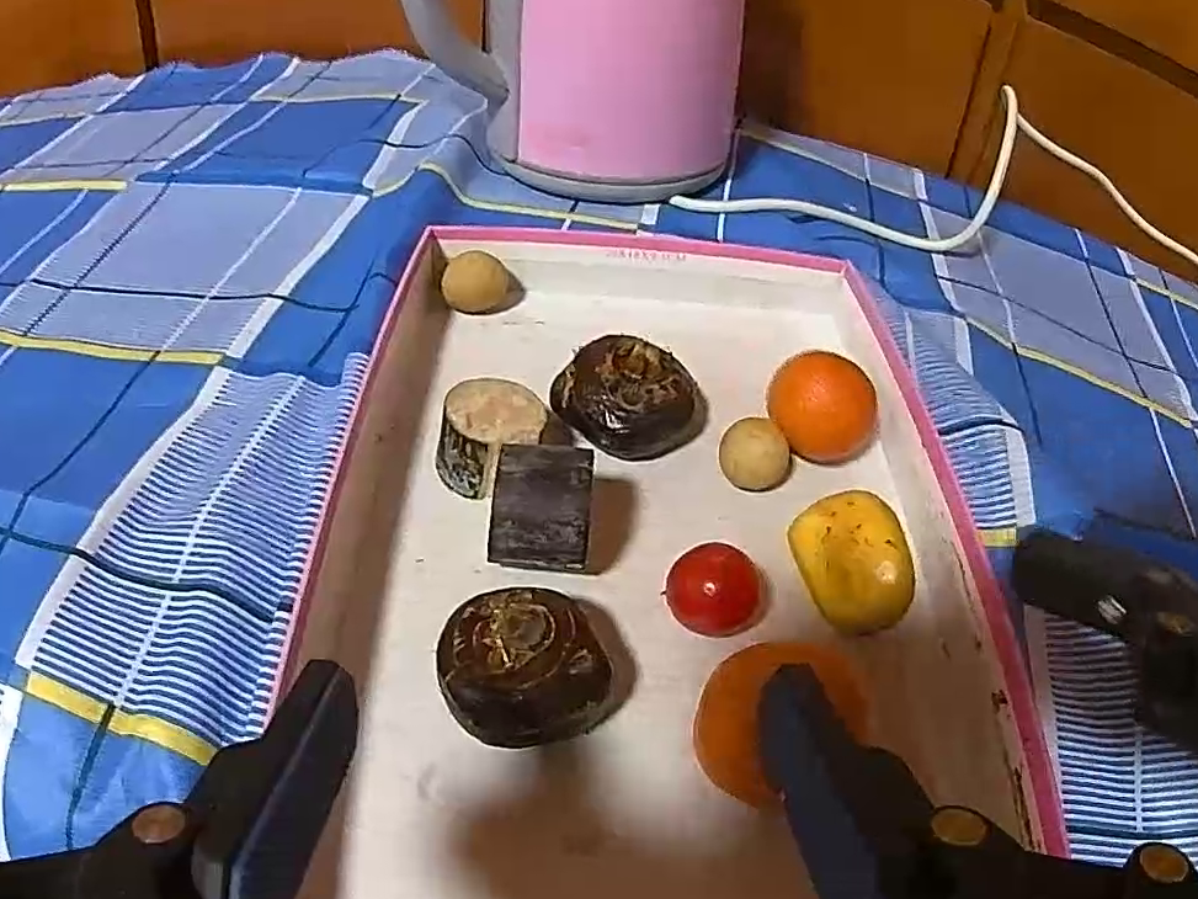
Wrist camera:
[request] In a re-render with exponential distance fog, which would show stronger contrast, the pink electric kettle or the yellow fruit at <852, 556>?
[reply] The yellow fruit
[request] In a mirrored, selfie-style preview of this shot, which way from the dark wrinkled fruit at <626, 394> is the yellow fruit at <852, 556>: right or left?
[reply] Left
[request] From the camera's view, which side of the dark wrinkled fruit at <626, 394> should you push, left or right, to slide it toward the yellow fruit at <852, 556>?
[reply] Left
